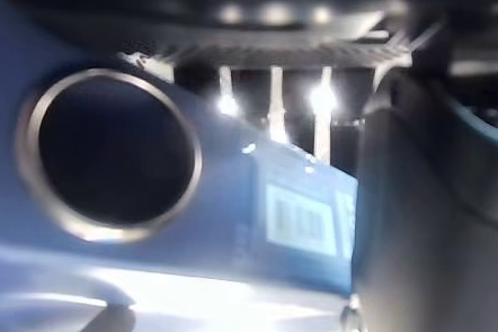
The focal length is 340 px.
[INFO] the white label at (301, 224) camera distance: 0.08 m
